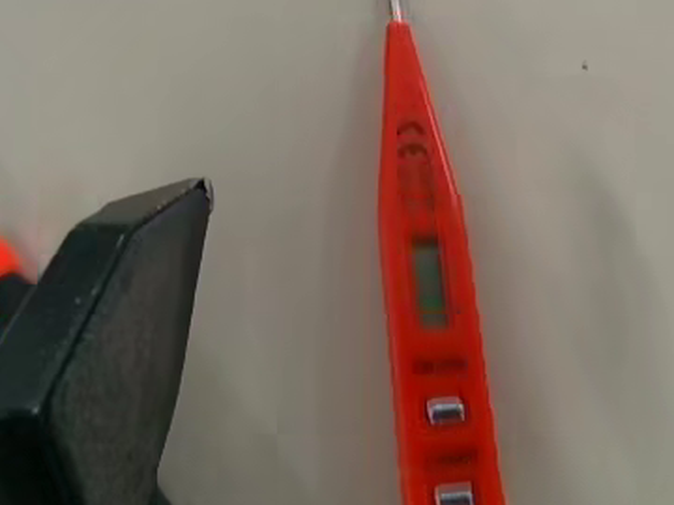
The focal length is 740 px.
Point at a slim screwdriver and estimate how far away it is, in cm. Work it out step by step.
Position in the image: (429, 307)
Edges: (382, 261), (469, 253)
Apparent size = sqrt((469 - 382)^2 + (261 - 253)^2) = 87 px
Actual size: about 1.5 cm
Depth = focal length * actual size / apparent size = 740 * 1.5 / 87 = 12.8 cm
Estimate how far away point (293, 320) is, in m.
0.13
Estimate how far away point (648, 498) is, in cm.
11.6
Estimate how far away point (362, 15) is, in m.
0.15
